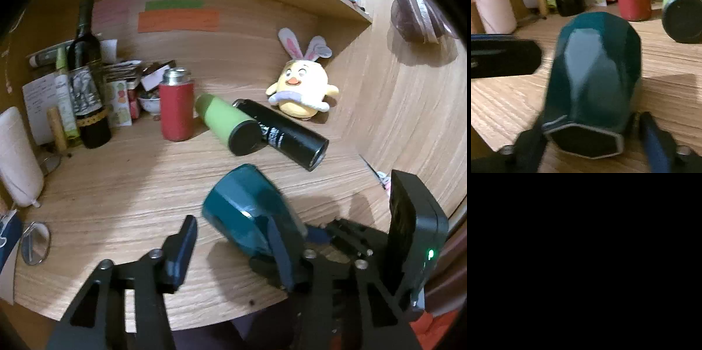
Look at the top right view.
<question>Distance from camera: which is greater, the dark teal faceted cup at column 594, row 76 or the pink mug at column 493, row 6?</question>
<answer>the pink mug</answer>
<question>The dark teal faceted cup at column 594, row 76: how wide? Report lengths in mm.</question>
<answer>52 mm</answer>
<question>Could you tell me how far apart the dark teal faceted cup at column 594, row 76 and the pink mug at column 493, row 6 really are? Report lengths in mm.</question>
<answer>365 mm</answer>
